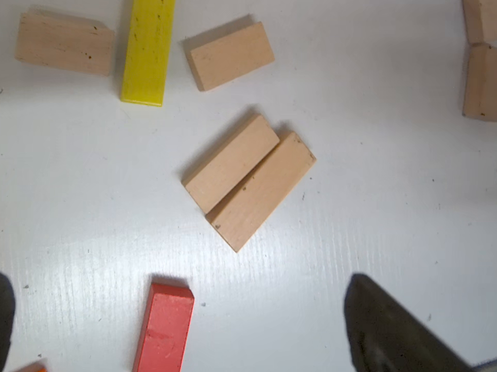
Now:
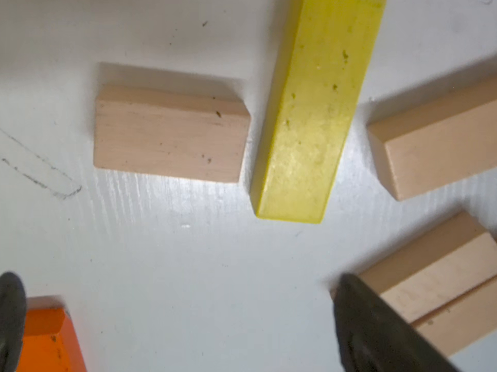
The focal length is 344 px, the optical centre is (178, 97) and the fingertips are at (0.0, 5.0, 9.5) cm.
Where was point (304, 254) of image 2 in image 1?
[158, 146]
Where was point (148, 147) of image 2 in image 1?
[51, 45]
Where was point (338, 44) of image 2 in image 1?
out of view
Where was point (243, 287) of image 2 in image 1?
[117, 176]
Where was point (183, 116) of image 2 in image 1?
[74, 27]
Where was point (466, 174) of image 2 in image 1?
[239, 74]
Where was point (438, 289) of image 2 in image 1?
[242, 159]
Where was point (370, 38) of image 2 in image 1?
out of view
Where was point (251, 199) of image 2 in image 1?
[117, 92]
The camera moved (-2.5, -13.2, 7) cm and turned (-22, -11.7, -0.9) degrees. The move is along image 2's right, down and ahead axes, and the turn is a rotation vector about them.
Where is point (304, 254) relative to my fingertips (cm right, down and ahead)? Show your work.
Match in image 1: (158, 146)
Lens distortion: small
With the camera's turn undone = (158, 146) rotated by (22, 11.7, 0.9) degrees = (230, 12)
Parallax in y = 12 - 254 = -242 px
Pixels from centre = 12 - 97 = -85 px
Depth = (focal length * move down - pixels from centre * move ahead) / parallax = (344 * (-13.2) - (-85) * 7) / (-242) = (-4540.8 - (-595)) / (-242) = -3945.8 / (-242) = 16.3 cm
Right of the camera ≈ 6.0 cm
Down from the camera ≈ 7.0 cm
Offset = (right, down, depth) - fingertips = (6.0, 7.0, 16.3) - (0.0, 5.0, 9.5) = (6.0, 2.0, 6.8) cm
If I closed now, would that point be between the fingertips? no
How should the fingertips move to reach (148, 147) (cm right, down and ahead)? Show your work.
Match in image 1: (51, 45)
Lens distortion: small
With the camera's turn undone = (51, 45) rotated by (22, 11.7, 0.9) degrees = (117, -101)
Parallax in y = -101 - 147 = -248 px
Pixels from centre = -101 - 97 = -198 px
Depth = (focal length * move down - pixels from centre * move ahead) / parallax = (344 * (-13.2) - (-198) * 7) / (-248) = (-4540.8 - (-1386)) / (-248) = -3154.8 / (-248) = 12.7 cm
Right of the camera = (x - centre x) * depth / focal length = (148 - 178) * 12.7 / 344 = -1.1 cm
Down from the camera = (y - centre y) * depth / focal length = (147 - 97) * 12.7 / 344 = 1.8 cm
Offset = (right, down, depth) - fingertips = (-1.1, 1.8, 12.7) - (0.0, 5.0, 9.5) = (-1.1, -3.2, 3.2) cm
If I closed now, would that point be between the fingertips? no
